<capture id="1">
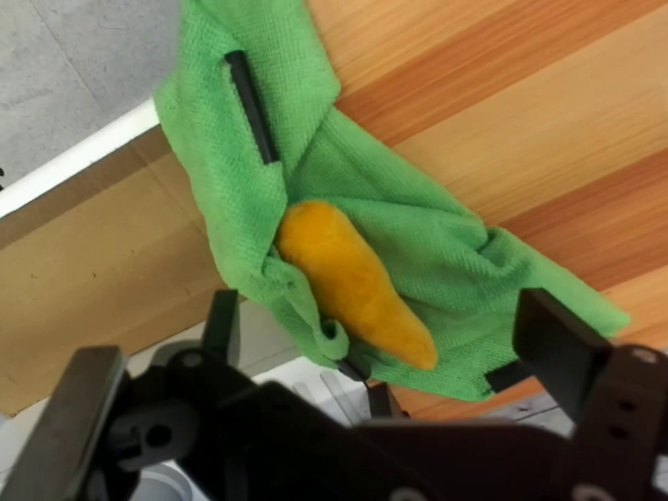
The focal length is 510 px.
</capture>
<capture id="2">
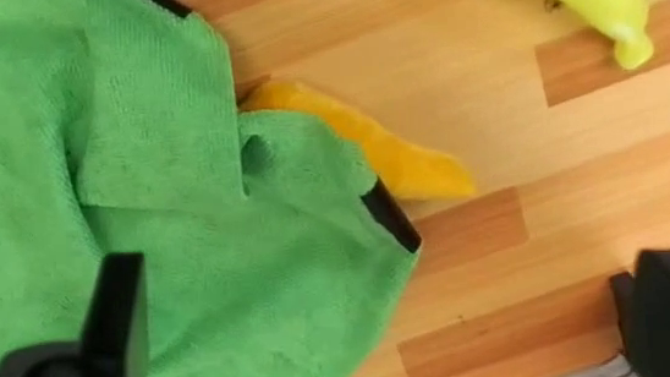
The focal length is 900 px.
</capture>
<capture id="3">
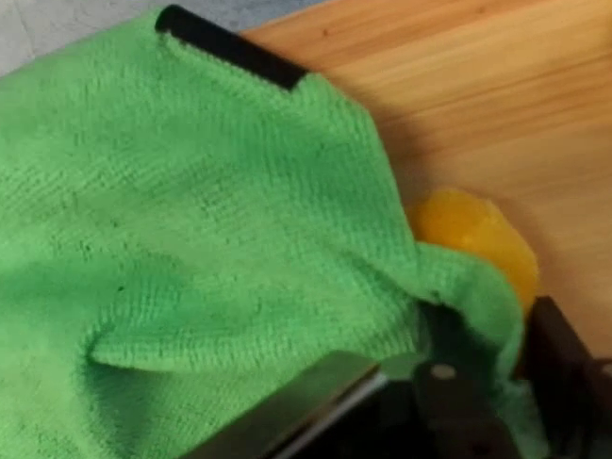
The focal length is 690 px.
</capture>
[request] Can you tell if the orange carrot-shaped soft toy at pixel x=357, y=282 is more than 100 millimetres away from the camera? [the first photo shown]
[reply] yes
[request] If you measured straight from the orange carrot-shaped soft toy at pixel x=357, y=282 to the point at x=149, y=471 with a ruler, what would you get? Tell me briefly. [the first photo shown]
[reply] Around 212 millimetres.
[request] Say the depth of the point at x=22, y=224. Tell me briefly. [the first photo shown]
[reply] Depth: 344 millimetres.
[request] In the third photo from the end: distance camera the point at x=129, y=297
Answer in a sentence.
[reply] The point at x=129, y=297 sits about 388 millimetres away.
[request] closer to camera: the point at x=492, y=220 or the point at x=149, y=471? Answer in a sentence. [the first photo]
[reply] That would be the point at x=492, y=220.
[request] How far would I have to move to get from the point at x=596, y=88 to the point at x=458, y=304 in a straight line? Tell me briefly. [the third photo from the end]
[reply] Somewhere around 115 millimetres.
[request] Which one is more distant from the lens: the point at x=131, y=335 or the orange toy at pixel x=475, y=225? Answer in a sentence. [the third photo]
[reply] The point at x=131, y=335 sits farther back.
